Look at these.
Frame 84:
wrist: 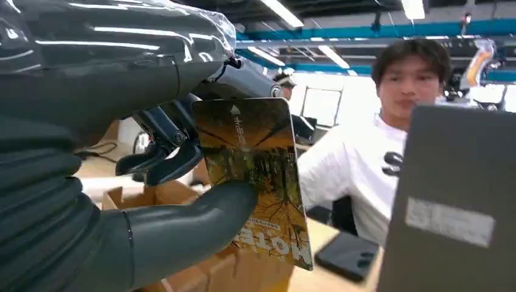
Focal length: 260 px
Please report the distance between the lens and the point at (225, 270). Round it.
8 inches.
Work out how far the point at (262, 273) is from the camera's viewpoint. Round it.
9 inches.
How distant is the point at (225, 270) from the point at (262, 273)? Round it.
2 inches.
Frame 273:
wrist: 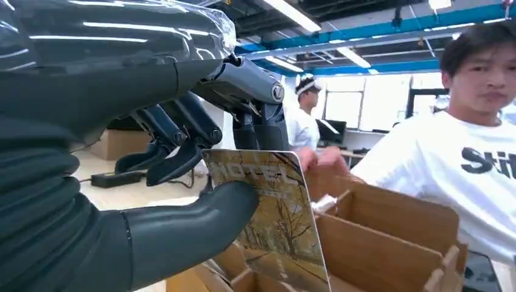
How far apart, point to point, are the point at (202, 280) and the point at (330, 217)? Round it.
5 inches.
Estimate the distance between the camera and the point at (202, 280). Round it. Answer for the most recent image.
8 inches.
